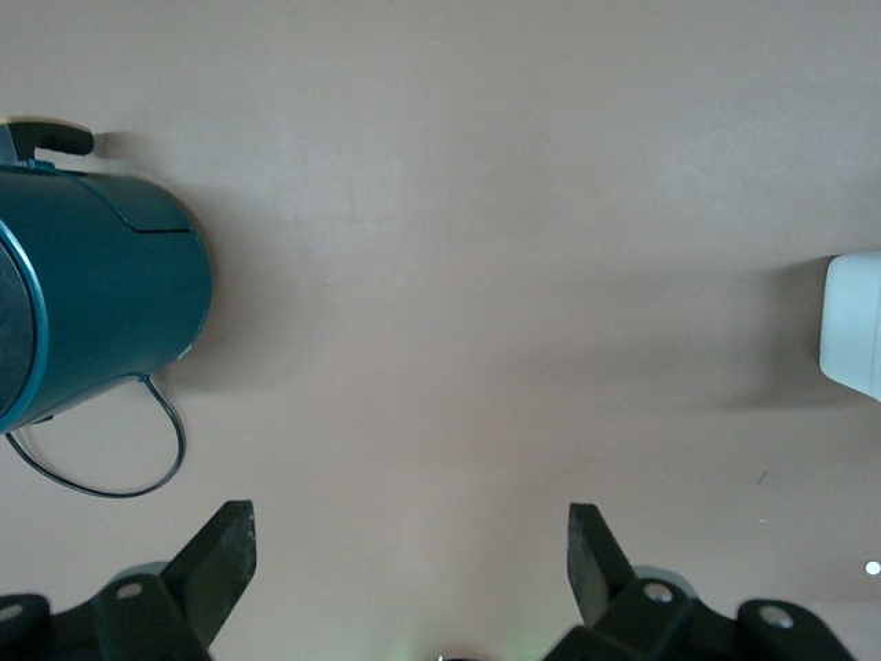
Prompt: How far does the TCP still need to travel forward to reach the level of the teal cylinder?
(A) 50.3 centimetres
(B) 27.9 centimetres
(C) 15.5 centimetres
(D) 90.8 centimetres
Response: B

Prompt: What translation, sideways and vertical only, points the jaws at the teal cylinder?
(A) right: 26.9 centimetres, down: 9.1 centimetres
(B) right: 26.9 centimetres, up: 9.1 centimetres
(C) left: 26.9 centimetres, up: 9.1 centimetres
(D) left: 26.9 centimetres, down: 9.1 centimetres
Response: C

